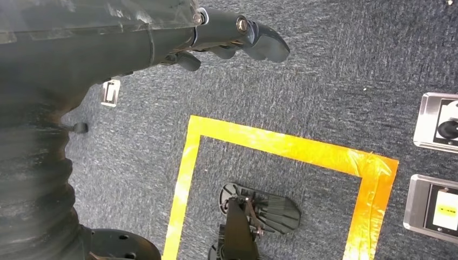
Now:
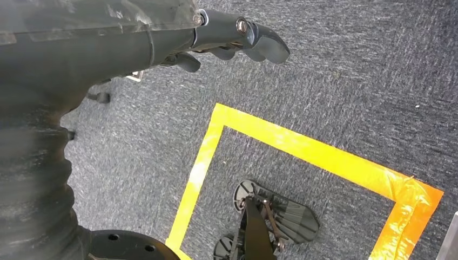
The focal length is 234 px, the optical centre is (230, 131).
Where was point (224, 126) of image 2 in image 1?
[201, 136]
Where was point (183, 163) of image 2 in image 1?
[167, 178]
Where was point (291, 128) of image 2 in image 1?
[261, 127]
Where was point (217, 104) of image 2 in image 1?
[191, 116]
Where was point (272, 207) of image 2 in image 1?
[255, 204]
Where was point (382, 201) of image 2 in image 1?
[351, 179]
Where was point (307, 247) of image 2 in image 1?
[293, 236]
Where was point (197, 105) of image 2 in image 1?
[173, 120]
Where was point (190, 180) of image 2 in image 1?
[176, 193]
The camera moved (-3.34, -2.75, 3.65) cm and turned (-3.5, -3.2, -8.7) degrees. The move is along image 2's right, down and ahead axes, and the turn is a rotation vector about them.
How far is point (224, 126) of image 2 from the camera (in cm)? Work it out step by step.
Same point in image 1: (201, 136)
Lens distortion: small
Corrected for the turn = (201, 136) rotated by (3.5, 3.2, 8.7) degrees = (215, 118)
Parallax in x = 215 - 224 = -9 px, too small to triangulate
Depth ~ 74.2 cm
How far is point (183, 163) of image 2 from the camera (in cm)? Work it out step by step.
Same point in image 1: (167, 178)
Lens distortion: small
Corrected for the turn = (167, 178) rotated by (3.5, 3.2, 8.7) degrees = (176, 154)
Parallax in y = 154 - 163 = -9 px, too small to triangulate
Depth ~ 82.6 cm
